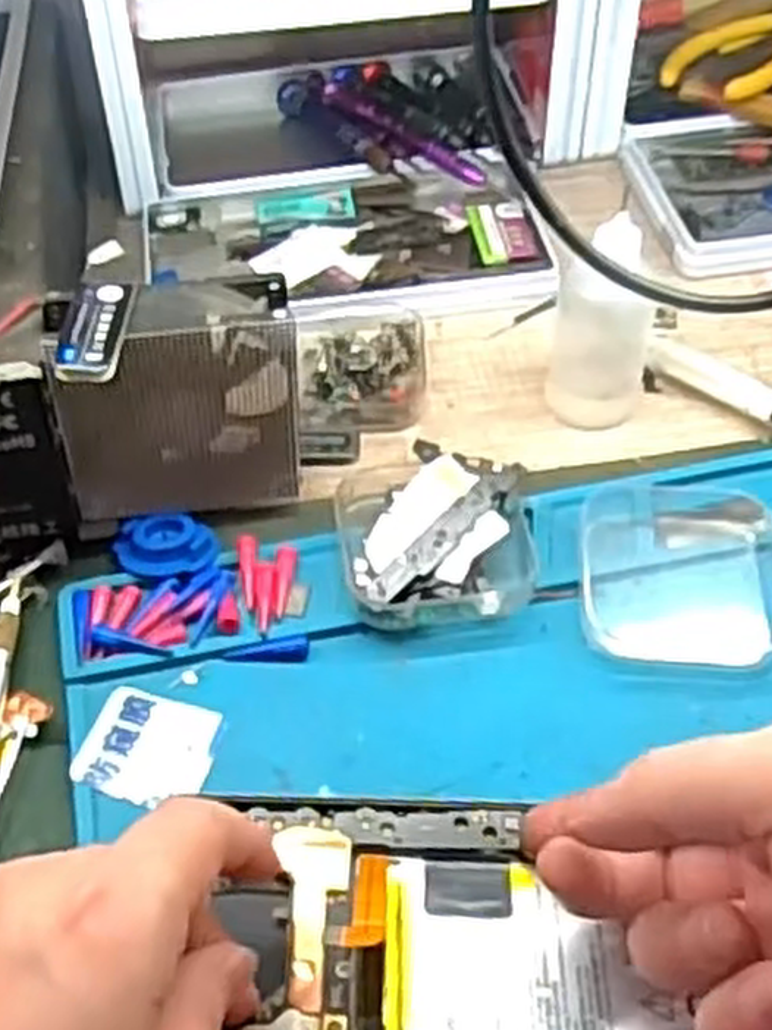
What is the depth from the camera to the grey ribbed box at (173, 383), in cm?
40.6
